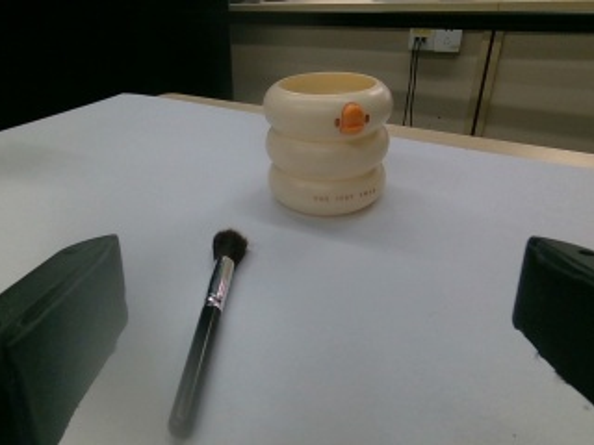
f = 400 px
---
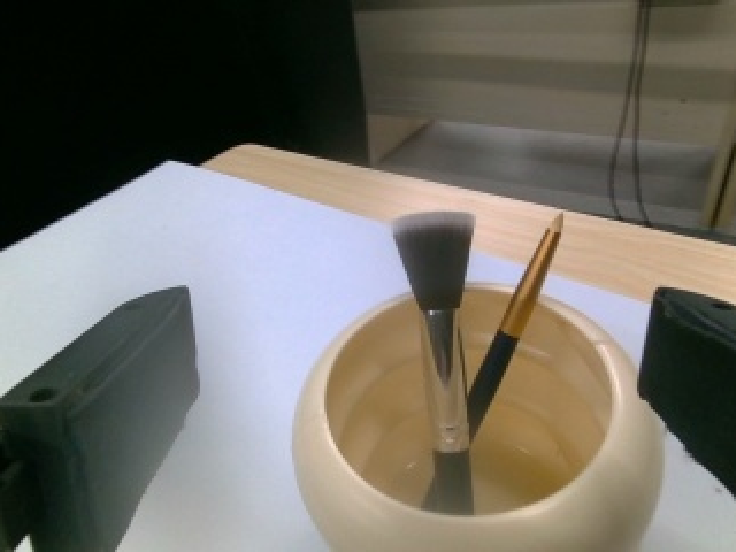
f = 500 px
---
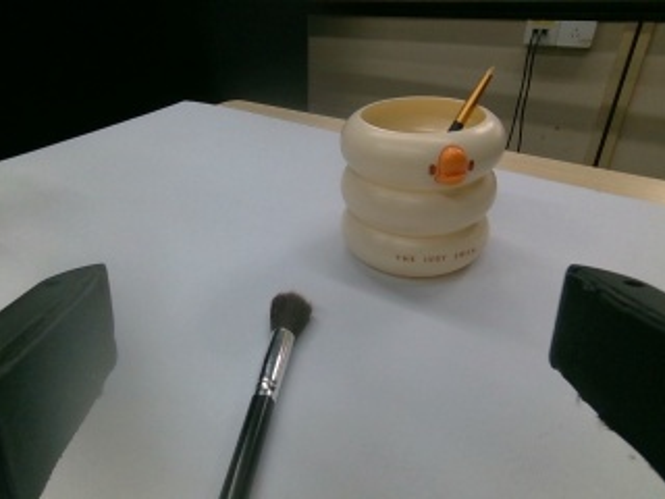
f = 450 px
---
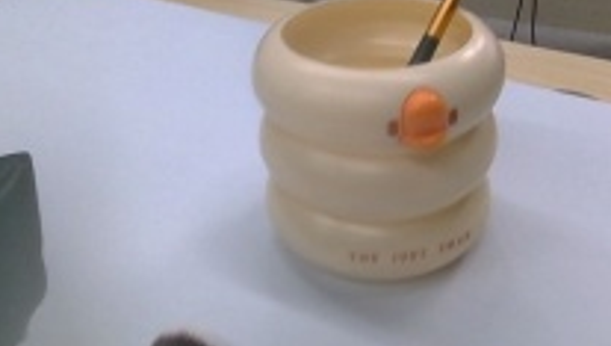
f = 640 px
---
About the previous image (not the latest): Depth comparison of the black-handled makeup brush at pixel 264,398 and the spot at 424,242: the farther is the spot at 424,242.
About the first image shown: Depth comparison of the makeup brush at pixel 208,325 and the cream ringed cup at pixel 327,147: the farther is the cream ringed cup.
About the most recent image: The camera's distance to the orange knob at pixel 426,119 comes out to 22.6 cm.
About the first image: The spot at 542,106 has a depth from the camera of 138.6 cm.
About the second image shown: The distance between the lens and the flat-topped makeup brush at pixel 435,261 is 15.3 cm.
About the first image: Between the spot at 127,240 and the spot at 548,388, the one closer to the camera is the spot at 548,388.
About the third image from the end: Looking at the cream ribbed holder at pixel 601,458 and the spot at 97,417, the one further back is the cream ribbed holder at pixel 601,458.
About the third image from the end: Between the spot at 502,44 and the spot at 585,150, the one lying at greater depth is the spot at 585,150.
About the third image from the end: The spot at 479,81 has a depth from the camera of 150.0 cm.
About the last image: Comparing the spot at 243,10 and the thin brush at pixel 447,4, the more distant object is the spot at 243,10.
